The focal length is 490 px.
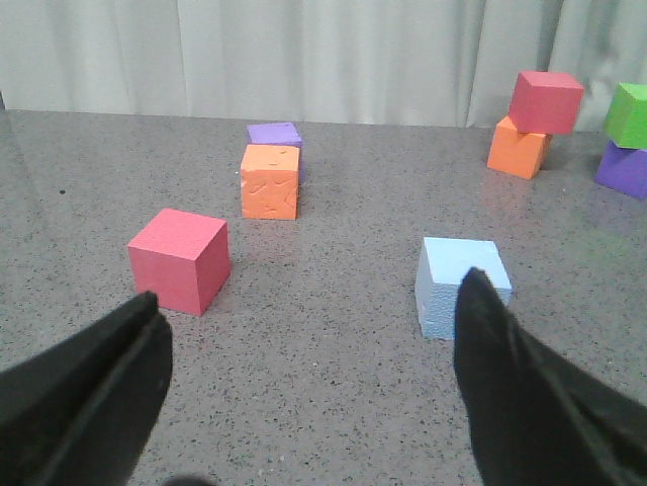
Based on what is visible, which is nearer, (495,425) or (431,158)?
(495,425)

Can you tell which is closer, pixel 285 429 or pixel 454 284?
pixel 285 429

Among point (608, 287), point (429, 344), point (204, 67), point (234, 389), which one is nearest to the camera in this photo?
point (234, 389)

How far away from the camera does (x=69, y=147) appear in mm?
687

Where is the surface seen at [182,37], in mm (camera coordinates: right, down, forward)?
(-207, -267, 730)

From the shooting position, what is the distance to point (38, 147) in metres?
0.683

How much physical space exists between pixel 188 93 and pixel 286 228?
1.167 feet

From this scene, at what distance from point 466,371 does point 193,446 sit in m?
0.273

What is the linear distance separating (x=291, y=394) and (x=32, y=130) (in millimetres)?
605

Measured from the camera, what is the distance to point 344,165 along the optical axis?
2.202 ft

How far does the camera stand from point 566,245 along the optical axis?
0.529m

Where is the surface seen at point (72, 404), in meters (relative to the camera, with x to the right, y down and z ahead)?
(-0.037, 0.027, 0.073)

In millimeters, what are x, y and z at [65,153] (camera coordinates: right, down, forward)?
(-348, -90, 672)

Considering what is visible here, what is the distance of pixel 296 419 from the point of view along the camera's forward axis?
0.342m

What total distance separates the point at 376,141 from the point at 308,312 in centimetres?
37.9

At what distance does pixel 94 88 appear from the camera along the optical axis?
2.536ft

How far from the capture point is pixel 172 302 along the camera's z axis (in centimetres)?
42.1

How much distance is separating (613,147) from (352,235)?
0.356 metres

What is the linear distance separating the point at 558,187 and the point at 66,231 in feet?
1.906

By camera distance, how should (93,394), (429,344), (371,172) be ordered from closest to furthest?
(93,394) < (429,344) < (371,172)

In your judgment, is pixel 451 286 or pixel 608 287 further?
pixel 608 287

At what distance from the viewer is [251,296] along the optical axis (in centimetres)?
44.5

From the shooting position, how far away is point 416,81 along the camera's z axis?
2.492ft
